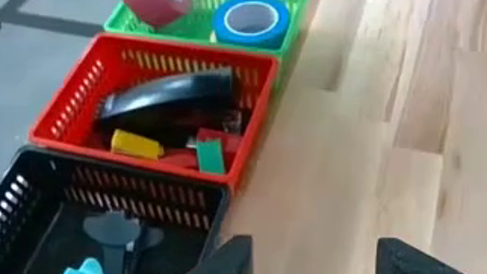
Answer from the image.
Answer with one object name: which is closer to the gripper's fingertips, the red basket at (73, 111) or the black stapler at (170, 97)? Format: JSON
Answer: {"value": "black stapler"}
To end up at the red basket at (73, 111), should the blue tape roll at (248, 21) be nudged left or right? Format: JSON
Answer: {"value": "left"}
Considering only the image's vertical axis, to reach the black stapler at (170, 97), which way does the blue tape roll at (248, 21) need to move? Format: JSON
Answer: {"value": "down"}
